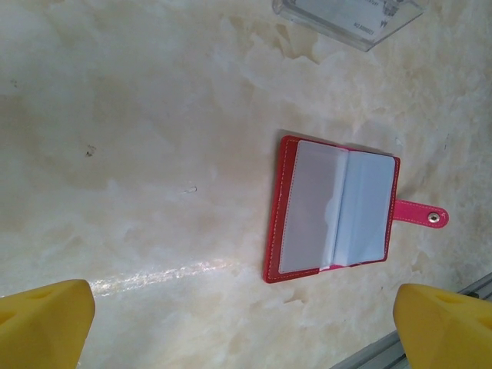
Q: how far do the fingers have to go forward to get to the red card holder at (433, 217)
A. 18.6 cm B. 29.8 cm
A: A. 18.6 cm
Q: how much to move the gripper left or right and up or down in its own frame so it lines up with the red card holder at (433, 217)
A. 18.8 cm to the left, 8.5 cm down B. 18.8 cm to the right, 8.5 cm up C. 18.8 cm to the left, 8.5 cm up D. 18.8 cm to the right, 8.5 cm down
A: D. 18.8 cm to the right, 8.5 cm down
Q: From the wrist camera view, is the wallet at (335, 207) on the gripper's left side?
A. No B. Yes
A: A. No
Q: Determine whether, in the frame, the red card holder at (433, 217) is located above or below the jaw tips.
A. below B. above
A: B. above
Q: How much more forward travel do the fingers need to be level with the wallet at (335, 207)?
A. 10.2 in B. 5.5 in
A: B. 5.5 in
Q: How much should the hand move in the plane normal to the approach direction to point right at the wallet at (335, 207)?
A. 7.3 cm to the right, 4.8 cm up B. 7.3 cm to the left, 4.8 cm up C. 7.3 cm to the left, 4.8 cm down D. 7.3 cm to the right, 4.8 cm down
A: D. 7.3 cm to the right, 4.8 cm down
